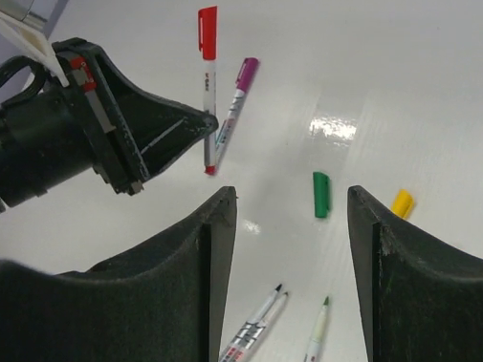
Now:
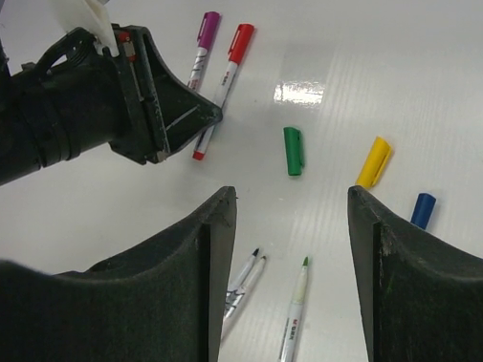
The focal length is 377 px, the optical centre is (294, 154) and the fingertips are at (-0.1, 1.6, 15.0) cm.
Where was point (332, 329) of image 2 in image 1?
out of view
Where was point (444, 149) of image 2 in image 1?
[464, 206]
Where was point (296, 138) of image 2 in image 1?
[323, 183]
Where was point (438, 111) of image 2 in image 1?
[460, 169]
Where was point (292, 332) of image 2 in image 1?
out of view
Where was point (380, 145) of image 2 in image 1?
[403, 197]
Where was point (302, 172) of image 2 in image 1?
[328, 215]
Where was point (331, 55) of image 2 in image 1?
[361, 107]
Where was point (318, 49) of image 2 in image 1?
[350, 99]
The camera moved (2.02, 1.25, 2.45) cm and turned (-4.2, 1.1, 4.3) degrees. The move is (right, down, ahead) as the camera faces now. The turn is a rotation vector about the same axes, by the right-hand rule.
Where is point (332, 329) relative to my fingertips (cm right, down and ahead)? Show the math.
Match in image 1: out of view, so can't triangulate
Depth ≈ 27.8 cm
Right of the camera = (x − centre x) × depth ÷ focal length = (332 − 294) × 27.8 ÷ 377 = 2.8 cm
Down from the camera = (y − centre y) × depth ÷ focal length = (329 − 154) × 27.8 ÷ 377 = 12.9 cm
Offset = (right, down, depth) − fingertips = (2.8, 12.9, 27.8) − (-0.1, 1.6, 15.0) = (2.9, 11.3, 12.8) cm
If I closed now, would that point be between the fingertips? no
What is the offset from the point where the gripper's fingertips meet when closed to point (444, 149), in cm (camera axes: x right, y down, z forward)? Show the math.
Match in image 1: (464, 206)
Lens distortion: small, but the shift is too small to rely on once the turn is undone
Depth ≈ 27.4 cm
Right of the camera = (x − centre x) × depth ÷ focal length = (444 − 294) × 27.4 ÷ 377 = 10.9 cm
Down from the camera = (y − centre y) × depth ÷ focal length = (149 − 154) × 27.4 ÷ 377 = -0.4 cm
Offset = (right, down, depth) − fingertips = (10.9, -0.4, 27.4) − (-0.1, 1.6, 15.0) = (11.0, -2.0, 12.4) cm
If I closed now, would that point be between the fingertips? no
